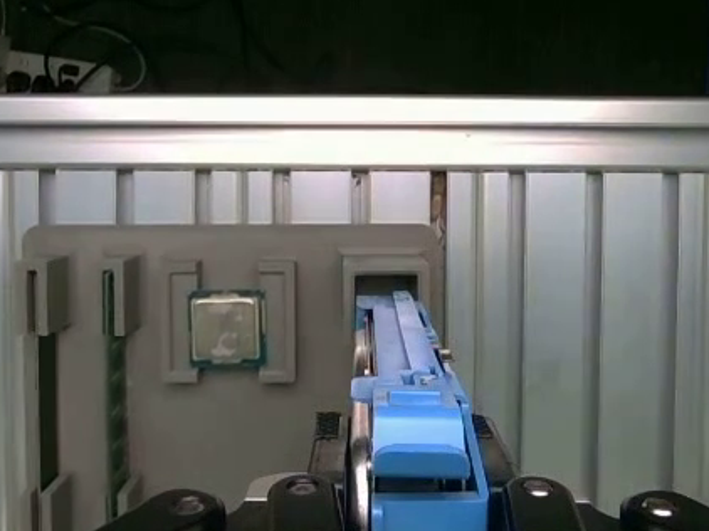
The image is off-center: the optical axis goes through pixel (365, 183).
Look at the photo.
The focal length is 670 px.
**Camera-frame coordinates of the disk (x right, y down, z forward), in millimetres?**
[9, 48, 122]

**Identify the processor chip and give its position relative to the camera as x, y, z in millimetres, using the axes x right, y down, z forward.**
[-66, 69, 317]

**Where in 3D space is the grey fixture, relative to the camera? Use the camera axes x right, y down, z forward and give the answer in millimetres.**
[-98, 42, 323]

